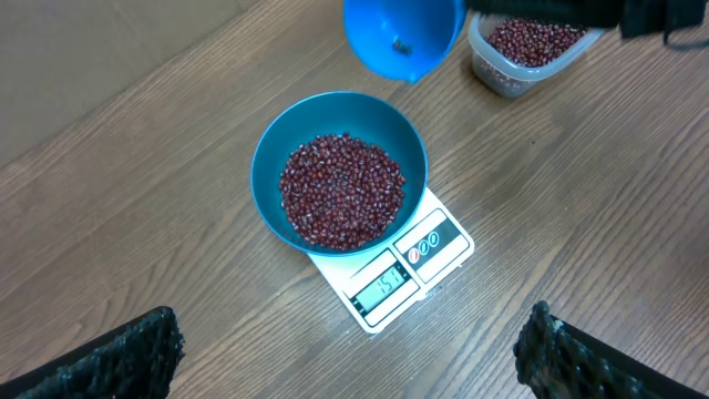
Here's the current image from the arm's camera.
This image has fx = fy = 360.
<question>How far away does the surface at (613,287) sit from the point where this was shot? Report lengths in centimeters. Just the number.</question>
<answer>38.6</answer>
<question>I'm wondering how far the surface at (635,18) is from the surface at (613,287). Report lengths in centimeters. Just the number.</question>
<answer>31.8</answer>
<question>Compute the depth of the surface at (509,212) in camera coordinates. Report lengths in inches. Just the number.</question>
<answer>16.5</answer>
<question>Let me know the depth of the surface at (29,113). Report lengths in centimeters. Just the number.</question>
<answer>45.9</answer>
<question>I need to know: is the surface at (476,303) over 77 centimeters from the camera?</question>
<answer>no</answer>
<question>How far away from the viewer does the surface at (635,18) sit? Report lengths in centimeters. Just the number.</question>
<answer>16.9</answer>
